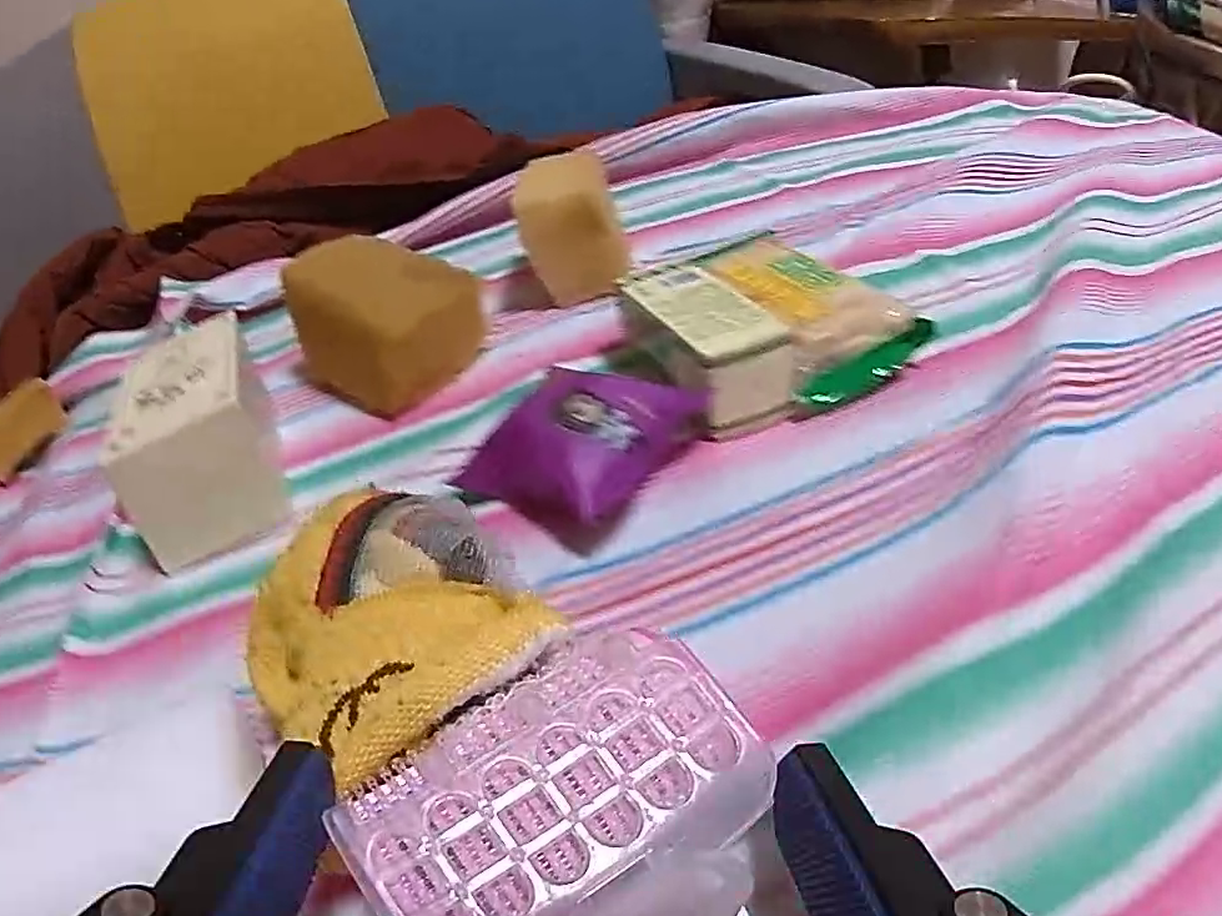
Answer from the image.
Find a red garment and give the pixel. (303, 172)
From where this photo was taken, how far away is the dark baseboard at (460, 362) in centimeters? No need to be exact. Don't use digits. Not found.
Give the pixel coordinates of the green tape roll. Not in the image.
Point to a cream box. (201, 442)
